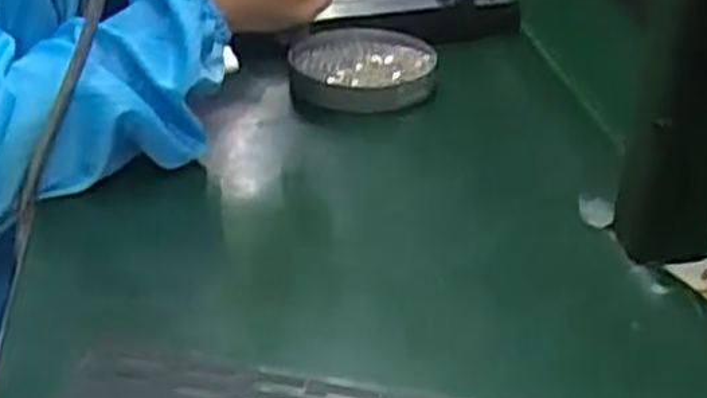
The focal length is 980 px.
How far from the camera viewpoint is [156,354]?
49.4 centimetres

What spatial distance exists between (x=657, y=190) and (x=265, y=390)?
260 millimetres

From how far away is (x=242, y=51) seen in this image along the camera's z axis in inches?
33.49

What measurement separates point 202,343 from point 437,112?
30.8 centimetres

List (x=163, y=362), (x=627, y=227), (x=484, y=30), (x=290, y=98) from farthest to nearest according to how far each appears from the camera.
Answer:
(x=484, y=30) → (x=290, y=98) → (x=627, y=227) → (x=163, y=362)

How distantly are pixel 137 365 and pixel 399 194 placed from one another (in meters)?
0.227

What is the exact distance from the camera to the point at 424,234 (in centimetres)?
61.4

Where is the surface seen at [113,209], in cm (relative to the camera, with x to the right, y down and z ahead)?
(-15.4, 0.7, 62.8)

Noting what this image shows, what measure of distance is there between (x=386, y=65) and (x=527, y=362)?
307mm

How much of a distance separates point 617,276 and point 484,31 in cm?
38.7

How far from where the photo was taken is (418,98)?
2.450ft

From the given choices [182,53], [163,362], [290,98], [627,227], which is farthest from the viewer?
[290,98]

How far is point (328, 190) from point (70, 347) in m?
0.225

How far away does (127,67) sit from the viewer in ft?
2.111

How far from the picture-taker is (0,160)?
1.988 feet

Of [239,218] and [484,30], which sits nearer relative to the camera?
[239,218]

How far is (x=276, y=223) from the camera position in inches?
24.80

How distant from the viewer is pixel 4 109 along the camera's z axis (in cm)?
60.8

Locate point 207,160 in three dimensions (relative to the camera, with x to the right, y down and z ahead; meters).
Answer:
(-0.101, -0.026, 0.676)

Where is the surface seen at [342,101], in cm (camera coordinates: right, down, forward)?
(-0.9, -7.4, 74.4)

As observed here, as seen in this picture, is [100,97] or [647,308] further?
[100,97]

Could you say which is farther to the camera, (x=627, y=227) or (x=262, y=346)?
(x=627, y=227)

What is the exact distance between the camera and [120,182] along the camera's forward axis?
636 mm
